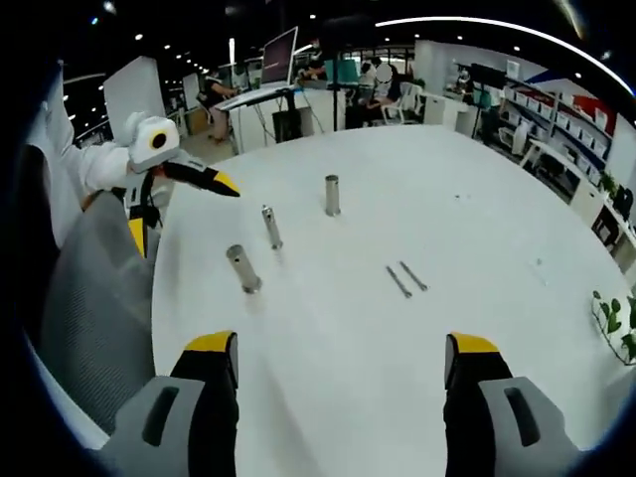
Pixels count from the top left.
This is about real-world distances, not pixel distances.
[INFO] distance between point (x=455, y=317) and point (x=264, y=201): 35.9 cm
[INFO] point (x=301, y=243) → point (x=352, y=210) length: 10.7 cm
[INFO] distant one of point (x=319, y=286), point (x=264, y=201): point (x=264, y=201)
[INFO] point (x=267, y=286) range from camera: 24.6 cm
